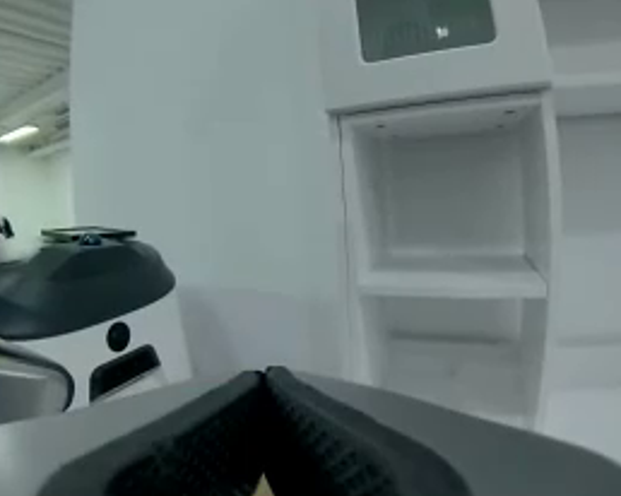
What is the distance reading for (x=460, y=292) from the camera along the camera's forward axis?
19.43 inches

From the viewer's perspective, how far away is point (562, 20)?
552 mm

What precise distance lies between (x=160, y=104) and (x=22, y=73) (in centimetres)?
324.9

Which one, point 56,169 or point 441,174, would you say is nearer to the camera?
point 441,174

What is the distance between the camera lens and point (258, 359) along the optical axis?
0.96m

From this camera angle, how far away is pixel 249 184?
35.20 inches

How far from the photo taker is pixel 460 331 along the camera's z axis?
0.73 metres

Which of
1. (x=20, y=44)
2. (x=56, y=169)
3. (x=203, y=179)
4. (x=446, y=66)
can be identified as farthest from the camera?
(x=56, y=169)

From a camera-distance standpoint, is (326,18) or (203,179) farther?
(203,179)

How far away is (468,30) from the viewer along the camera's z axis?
16.05 inches

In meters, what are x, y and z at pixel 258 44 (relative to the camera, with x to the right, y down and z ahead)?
(-0.123, -0.512, 0.819)

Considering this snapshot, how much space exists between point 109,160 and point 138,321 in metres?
0.73

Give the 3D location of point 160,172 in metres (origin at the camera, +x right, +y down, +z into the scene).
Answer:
(-0.452, -0.222, 1.015)

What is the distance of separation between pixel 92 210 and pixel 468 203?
121.0cm

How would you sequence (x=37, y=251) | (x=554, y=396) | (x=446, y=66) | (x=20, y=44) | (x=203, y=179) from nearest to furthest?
(x=446, y=66), (x=37, y=251), (x=554, y=396), (x=203, y=179), (x=20, y=44)

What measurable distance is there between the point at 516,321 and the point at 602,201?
28.1 centimetres

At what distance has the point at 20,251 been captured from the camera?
54.8 cm

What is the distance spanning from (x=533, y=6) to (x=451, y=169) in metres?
0.35

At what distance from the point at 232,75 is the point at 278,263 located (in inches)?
19.88

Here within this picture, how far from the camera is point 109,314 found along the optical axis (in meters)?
0.59

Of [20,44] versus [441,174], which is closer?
[441,174]

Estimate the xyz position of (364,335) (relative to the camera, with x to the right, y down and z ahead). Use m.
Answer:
(0.086, 0.139, 0.577)

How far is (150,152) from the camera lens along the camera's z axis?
102.3 cm
